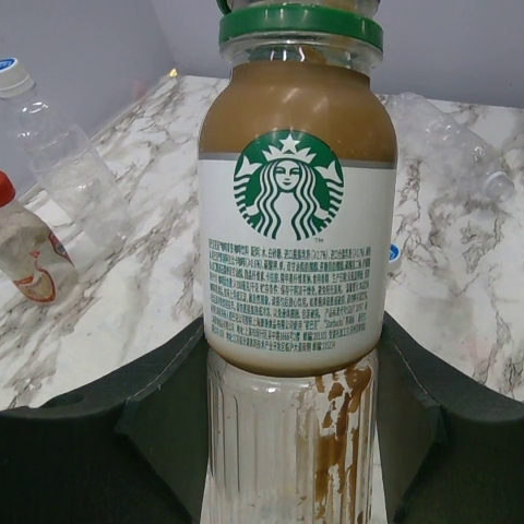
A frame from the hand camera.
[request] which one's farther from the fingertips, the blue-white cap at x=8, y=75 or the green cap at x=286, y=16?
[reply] The blue-white cap.
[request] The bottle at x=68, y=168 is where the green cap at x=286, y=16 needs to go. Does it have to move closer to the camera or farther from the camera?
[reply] Farther.
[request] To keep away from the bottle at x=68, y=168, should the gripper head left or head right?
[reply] Right.
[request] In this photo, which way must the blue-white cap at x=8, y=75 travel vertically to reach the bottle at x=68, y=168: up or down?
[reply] Down.
